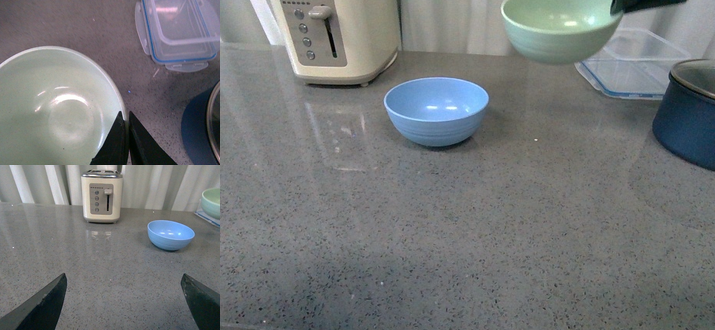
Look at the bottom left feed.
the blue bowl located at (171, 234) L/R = right
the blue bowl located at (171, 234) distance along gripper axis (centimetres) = 34.1
